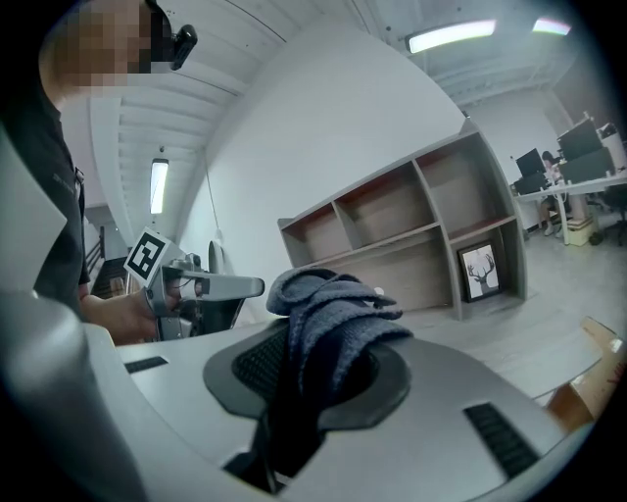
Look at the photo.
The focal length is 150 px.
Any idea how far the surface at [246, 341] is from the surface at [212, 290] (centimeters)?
11.9 centimetres.
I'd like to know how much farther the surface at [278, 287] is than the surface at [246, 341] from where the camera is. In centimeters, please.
3.6 centimetres.
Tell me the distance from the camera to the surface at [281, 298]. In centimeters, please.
9.7 centimetres.
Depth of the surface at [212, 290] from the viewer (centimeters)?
15.3 centimetres.
